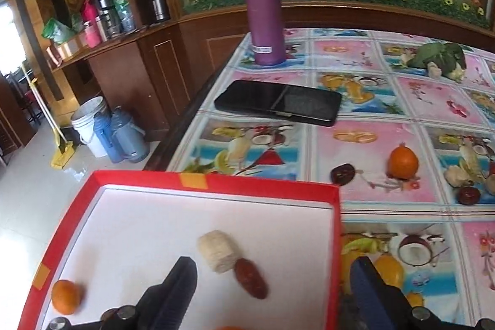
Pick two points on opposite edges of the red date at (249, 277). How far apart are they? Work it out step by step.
Physical size: about 3.2 cm
Edges: (238, 259), (262, 299)
Size in pixels = sqrt((262 - 238)^2 + (299 - 259)^2) = 47 px
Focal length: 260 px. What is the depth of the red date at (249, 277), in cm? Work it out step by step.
Depth = focal length * physical size / size in pixels = 260 * 3.2 / 47 = 17.7 cm
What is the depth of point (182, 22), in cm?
110.8
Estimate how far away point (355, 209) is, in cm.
22.9
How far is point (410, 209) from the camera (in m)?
0.22
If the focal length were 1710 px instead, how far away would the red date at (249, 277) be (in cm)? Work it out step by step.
Depth = focal length * physical size / size in pixels = 1710 * 3.2 / 47 = 116.4 cm
